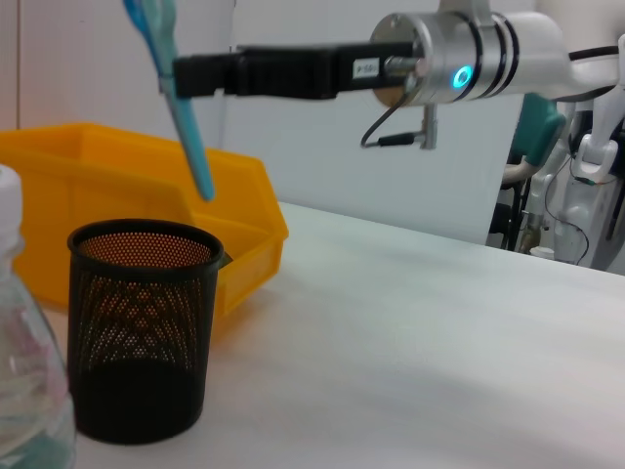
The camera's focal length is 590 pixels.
Which lies at a shorter distance from the camera: the spot at column 568, row 239 or the spot at column 445, row 44?
[a] the spot at column 568, row 239
[b] the spot at column 445, row 44
=> [b] the spot at column 445, row 44
Which lies at a shorter distance from the camera: the spot at column 17, row 354 or the spot at column 355, row 295?
[a] the spot at column 355, row 295
[b] the spot at column 17, row 354
=> [b] the spot at column 17, row 354
Which lies at a shorter distance from the camera: the spot at column 184, row 28 or the spot at column 129, row 300?
[a] the spot at column 129, row 300
[b] the spot at column 184, row 28
=> [a] the spot at column 129, row 300
Between the spot at column 568, row 239 and the spot at column 420, row 273, how far is it?
[a] 50.6 in
[b] 100.0 in
=> [a] 50.6 in
How far back from the lens is the spot at column 420, row 273?
[a] 46.4 in
[b] 25.7 in
=> [b] 25.7 in
